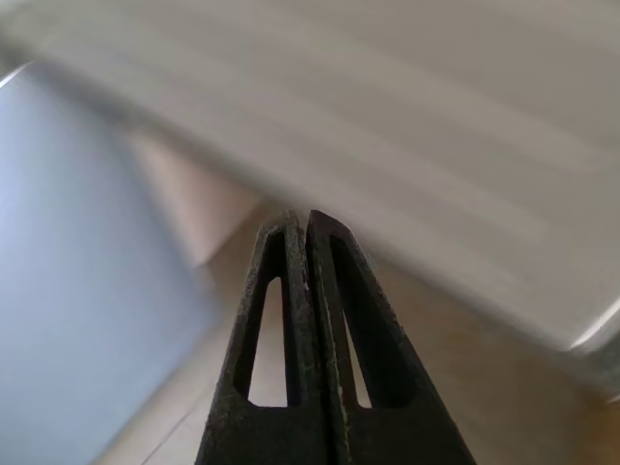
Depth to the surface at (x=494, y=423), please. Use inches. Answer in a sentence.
The distance between the camera and the surface at (x=494, y=423) comes out to 43.8 in.
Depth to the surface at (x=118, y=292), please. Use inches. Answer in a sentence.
The distance between the camera and the surface at (x=118, y=292) comes out to 34.1 in.
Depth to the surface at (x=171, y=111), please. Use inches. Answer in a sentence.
The distance between the camera and the surface at (x=171, y=111) comes out to 16.3 in.
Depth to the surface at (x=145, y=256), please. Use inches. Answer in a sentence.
The distance between the camera and the surface at (x=145, y=256) comes out to 34.5 in.
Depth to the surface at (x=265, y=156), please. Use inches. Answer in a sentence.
The distance between the camera and the surface at (x=265, y=156) comes out to 15.1 in.
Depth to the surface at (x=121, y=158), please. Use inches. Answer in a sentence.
The distance between the camera and the surface at (x=121, y=158) comes out to 28.6 in.
